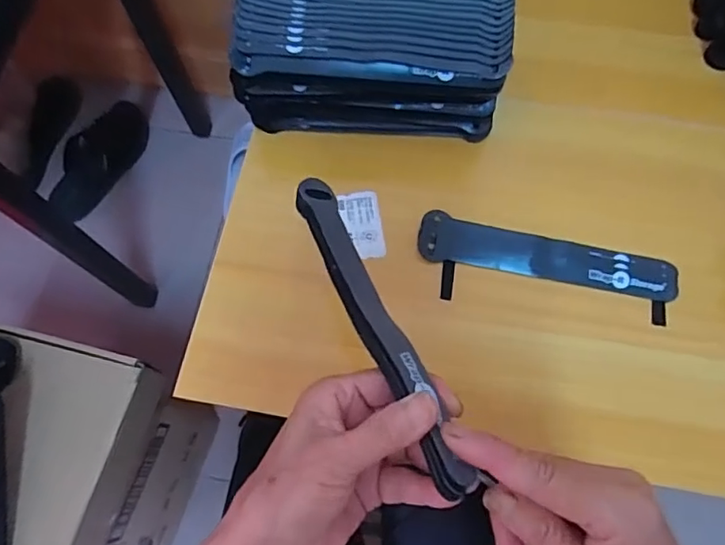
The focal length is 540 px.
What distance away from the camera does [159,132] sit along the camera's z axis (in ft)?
3.559

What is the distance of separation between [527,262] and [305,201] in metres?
0.197

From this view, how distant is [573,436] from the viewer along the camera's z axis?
0.392m

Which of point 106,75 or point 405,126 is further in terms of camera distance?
point 106,75

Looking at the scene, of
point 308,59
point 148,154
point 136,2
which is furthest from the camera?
point 148,154

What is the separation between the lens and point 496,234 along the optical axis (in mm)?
434

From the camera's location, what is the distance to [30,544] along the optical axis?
502 millimetres

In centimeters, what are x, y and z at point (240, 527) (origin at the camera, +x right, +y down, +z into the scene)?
(-5.2, 10.9, 23.6)

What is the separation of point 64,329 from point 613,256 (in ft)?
2.934

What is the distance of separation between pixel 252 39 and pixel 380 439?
0.302 meters

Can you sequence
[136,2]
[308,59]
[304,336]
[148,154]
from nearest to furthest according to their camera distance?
[308,59], [304,336], [136,2], [148,154]

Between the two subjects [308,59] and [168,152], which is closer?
[308,59]

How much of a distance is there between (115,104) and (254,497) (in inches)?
40.79

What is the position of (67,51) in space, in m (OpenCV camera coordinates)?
(-0.527, -0.395, 0.968)

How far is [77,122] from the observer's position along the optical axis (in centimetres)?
104.6

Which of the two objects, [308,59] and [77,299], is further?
[77,299]

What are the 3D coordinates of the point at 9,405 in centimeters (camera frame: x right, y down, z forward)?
(-33.7, 12.7, 52.6)

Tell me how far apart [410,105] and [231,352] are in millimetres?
240

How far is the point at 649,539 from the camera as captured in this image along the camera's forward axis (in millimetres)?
215

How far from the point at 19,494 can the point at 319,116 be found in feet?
1.448

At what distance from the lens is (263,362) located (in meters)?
0.423

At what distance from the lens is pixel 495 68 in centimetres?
39.1

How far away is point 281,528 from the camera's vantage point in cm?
23.4
